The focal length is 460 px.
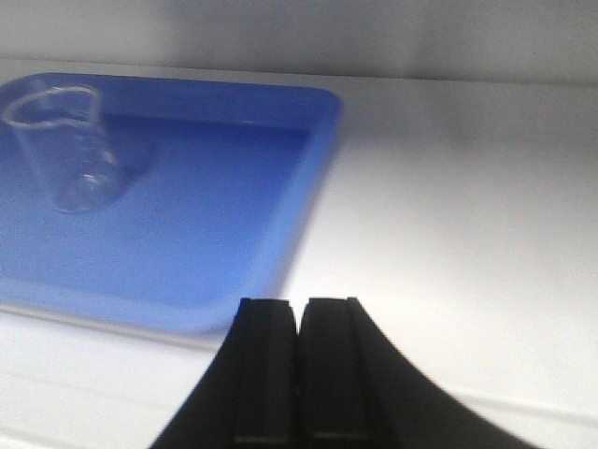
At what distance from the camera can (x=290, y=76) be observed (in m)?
0.505

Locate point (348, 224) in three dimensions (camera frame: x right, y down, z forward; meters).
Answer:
(0.033, 0.010, 0.315)

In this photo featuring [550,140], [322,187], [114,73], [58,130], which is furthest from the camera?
[114,73]

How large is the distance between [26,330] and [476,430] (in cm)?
25.1

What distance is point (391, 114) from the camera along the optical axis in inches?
16.98

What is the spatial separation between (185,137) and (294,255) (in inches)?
6.83

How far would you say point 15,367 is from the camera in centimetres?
22.9

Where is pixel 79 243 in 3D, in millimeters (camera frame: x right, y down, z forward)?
(-143, 22, 303)

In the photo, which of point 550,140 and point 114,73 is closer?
point 550,140

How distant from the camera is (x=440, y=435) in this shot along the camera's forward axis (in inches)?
2.48

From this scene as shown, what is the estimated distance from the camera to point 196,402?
0.076m

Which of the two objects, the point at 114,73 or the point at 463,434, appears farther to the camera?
the point at 114,73

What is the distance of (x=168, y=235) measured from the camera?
30.7cm

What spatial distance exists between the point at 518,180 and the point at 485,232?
0.225 ft

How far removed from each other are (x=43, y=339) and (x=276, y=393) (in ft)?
0.695

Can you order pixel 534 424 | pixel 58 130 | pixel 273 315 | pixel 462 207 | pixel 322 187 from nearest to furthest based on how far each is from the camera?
pixel 273 315 < pixel 534 424 < pixel 58 130 < pixel 462 207 < pixel 322 187

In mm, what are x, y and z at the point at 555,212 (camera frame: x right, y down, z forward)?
(171, 2, 311)

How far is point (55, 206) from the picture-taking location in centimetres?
33.1

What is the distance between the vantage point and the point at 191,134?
0.408m

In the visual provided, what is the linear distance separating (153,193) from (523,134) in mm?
305

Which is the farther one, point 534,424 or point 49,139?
point 49,139

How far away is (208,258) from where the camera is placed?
28.9 centimetres

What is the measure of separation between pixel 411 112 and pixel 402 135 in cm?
4.3
